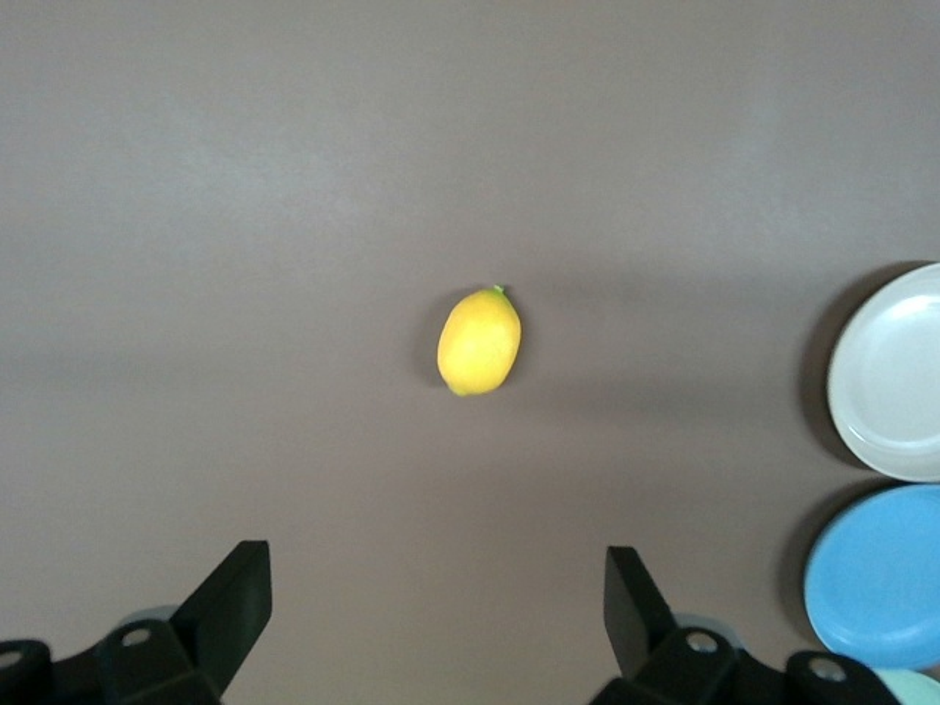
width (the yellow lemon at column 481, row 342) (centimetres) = 6
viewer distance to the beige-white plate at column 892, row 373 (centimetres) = 50
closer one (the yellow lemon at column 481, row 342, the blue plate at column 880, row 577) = yellow lemon
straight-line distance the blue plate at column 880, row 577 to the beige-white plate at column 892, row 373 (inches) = 8
